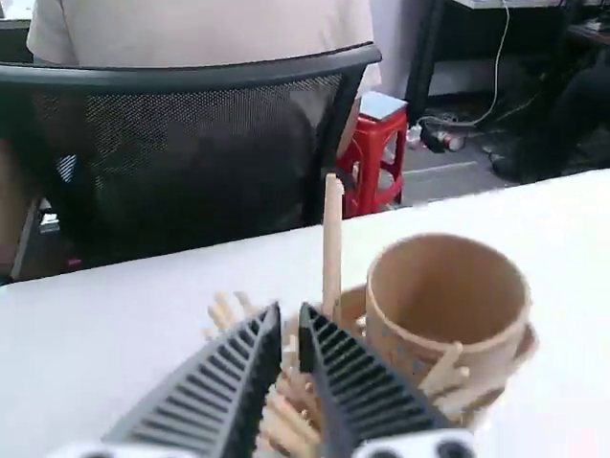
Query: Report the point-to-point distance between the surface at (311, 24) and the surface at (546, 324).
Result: 45.3 cm.
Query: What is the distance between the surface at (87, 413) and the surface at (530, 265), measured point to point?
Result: 43.0 cm.
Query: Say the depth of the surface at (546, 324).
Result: 40.9 cm.
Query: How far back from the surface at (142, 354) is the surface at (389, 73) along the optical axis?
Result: 167.3 cm.
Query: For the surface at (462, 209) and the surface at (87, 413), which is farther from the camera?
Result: The surface at (462, 209).
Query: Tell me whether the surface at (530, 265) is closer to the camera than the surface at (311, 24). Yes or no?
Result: Yes.
